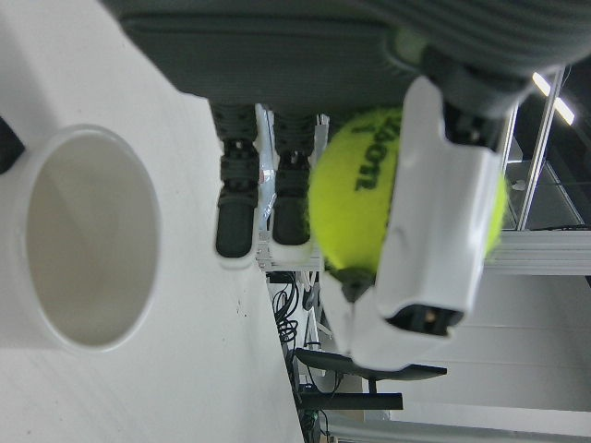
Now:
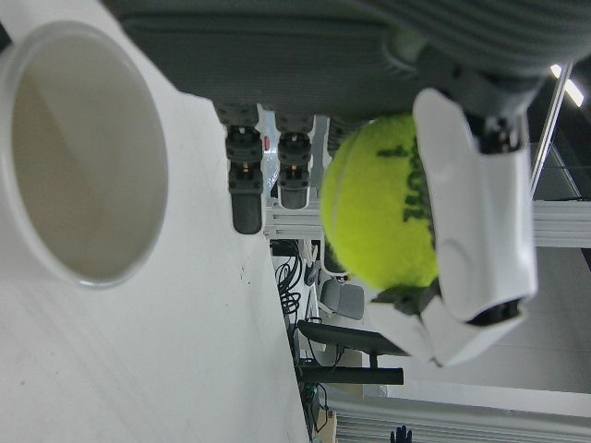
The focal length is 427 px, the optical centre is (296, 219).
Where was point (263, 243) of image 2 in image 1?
[259, 275]
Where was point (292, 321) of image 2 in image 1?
[290, 348]
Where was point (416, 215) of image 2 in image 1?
hidden
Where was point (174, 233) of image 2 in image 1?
[171, 275]
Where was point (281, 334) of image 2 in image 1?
[279, 363]
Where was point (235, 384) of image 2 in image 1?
[233, 417]
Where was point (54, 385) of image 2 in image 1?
[59, 432]
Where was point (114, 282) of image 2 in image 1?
[114, 344]
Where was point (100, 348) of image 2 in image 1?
[101, 393]
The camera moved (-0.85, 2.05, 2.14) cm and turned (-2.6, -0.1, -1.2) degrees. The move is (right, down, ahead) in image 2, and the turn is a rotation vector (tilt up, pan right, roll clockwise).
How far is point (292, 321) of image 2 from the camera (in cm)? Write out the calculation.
Same point in image 1: (290, 348)
Lens distortion: small
Corrected for the turn = (290, 348) rotated by (2.6, 0.1, 1.2) degrees = (288, 327)
Disparity in y = 327 − 321 = 6 px, too small to triangulate
Depth ≈ 98.2 cm
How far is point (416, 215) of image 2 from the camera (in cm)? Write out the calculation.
Same point in image 1: hidden, so can't triangulate
Depth ≈ 10.7 cm
